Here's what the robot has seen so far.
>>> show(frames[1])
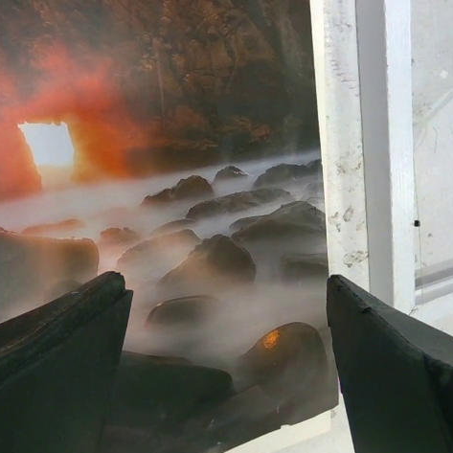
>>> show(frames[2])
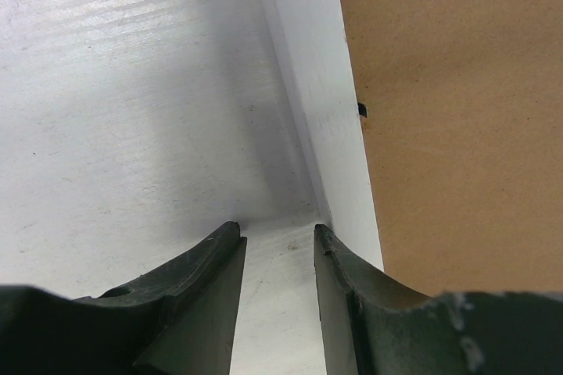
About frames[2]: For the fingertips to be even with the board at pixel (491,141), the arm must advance 32 mm.
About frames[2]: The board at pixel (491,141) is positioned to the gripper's right.
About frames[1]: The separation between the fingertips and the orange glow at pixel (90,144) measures 110 mm.
